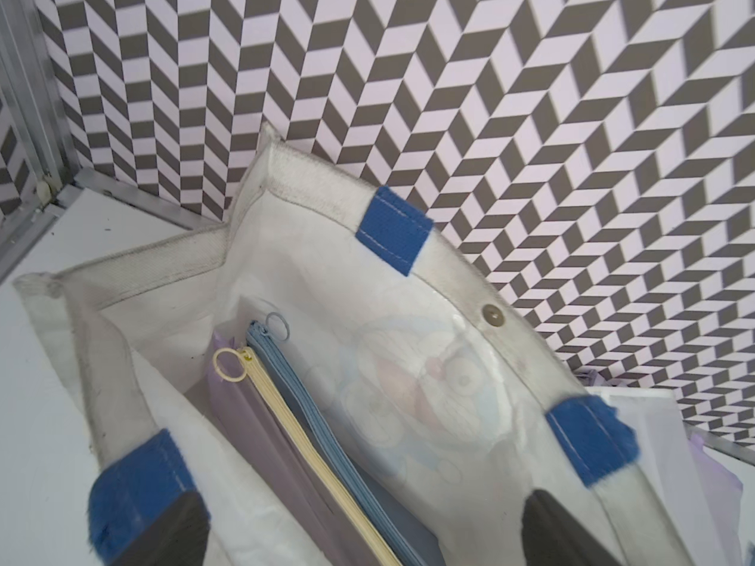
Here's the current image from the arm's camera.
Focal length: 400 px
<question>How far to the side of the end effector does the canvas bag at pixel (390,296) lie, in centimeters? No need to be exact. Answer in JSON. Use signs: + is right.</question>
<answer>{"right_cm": 4}</answer>
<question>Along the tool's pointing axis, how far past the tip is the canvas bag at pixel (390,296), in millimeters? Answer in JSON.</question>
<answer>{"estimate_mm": 152}</answer>
